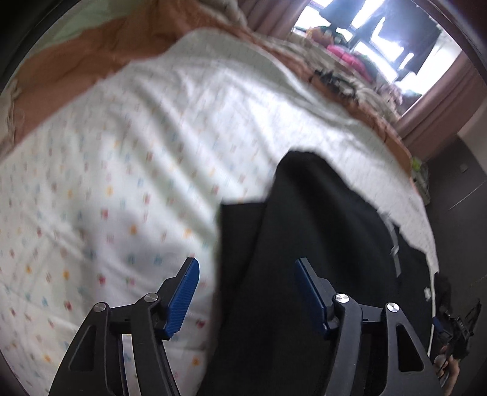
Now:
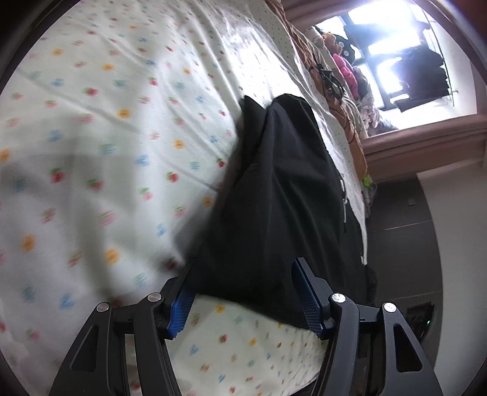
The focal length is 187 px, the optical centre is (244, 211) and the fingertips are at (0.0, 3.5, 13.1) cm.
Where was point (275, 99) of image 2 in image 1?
[278, 166]
